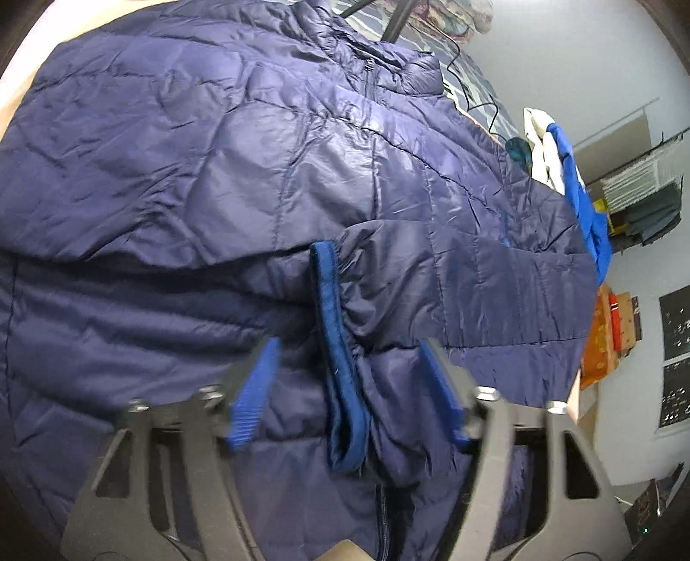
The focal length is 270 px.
Is pixel [277, 287] or is pixel [489, 172] the farther one from the camera?
=> pixel [489, 172]
Is pixel [386, 56] or is the navy puffer jacket near [268, 181] the farther one from the camera?
=> pixel [386, 56]
Is pixel [138, 261] or is pixel [354, 365] the farther one from the camera?
=> pixel [354, 365]
Is pixel [302, 276] or is pixel [187, 367] the farther one from the camera?
=> pixel [302, 276]
